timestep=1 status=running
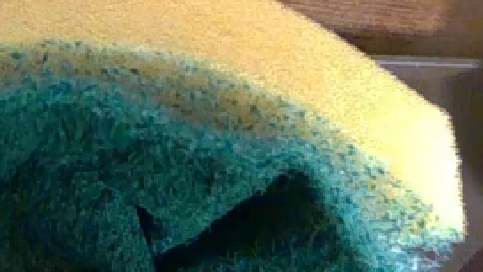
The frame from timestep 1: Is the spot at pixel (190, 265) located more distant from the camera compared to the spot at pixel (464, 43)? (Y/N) N
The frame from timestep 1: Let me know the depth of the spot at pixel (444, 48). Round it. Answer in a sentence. It's 40cm away.
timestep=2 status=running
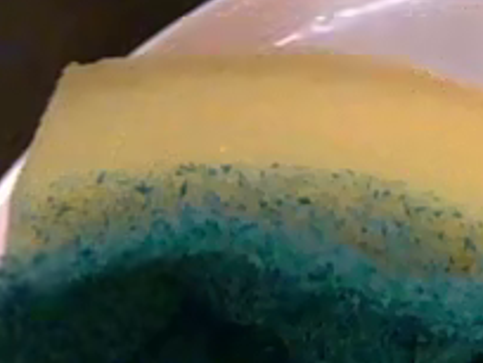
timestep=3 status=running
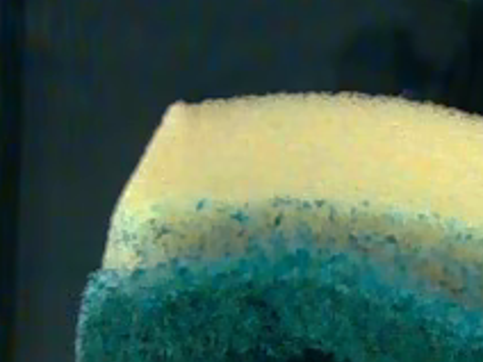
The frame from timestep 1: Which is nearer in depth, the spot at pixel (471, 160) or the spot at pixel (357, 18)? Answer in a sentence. The spot at pixel (357, 18) is closer to the camera.
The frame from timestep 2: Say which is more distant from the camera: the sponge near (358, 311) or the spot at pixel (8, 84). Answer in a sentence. The spot at pixel (8, 84) sits farther back.
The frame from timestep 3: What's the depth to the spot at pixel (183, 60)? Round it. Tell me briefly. Roughly 29cm.
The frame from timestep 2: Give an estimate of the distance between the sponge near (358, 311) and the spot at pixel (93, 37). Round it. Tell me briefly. 6cm or so.
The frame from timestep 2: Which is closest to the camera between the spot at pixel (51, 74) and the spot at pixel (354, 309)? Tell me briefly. The spot at pixel (354, 309), I think.
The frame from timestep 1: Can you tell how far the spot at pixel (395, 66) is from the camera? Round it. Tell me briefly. 38cm or so.
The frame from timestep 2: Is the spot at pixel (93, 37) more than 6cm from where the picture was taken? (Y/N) Y
